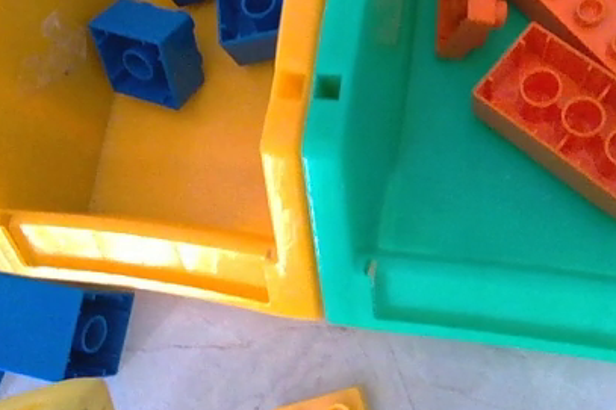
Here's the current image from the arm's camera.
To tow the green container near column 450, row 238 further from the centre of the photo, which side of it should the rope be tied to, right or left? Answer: Right.
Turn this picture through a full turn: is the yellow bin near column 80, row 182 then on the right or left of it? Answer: Left.
